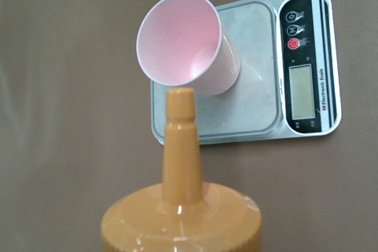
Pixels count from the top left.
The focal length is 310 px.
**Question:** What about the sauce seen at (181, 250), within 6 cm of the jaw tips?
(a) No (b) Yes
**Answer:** a

